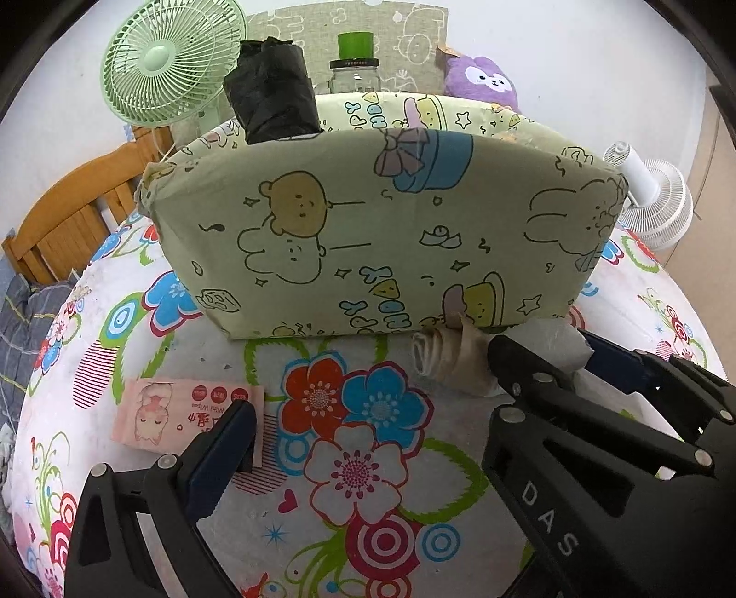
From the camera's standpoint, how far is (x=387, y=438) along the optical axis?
4.38 inches

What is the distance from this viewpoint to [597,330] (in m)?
0.141

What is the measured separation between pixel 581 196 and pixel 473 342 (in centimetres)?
7.7

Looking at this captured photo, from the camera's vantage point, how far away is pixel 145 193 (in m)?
0.064

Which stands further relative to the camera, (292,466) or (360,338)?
(360,338)

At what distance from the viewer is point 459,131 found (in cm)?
17.8

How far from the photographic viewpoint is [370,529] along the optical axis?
0.087m

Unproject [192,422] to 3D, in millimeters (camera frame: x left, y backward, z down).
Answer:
(81, -104, 46)

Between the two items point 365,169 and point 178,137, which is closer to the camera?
point 365,169

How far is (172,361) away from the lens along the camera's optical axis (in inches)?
5.33

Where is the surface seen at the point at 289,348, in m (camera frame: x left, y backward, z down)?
(0.042, -0.141, 0.014)

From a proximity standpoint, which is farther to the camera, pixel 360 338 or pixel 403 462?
pixel 360 338

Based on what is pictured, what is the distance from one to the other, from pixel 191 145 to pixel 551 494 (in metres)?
0.173

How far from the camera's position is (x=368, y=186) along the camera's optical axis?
7.7 centimetres

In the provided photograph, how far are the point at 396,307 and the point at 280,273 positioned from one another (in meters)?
0.051

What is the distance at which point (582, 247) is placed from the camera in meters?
0.096

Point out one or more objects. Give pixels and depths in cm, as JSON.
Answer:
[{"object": "pink packet", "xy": [184, 414], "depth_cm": 10.6}, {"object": "green fabric box", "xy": [381, 230], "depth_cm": 9.1}]

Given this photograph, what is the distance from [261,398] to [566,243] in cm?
15.1
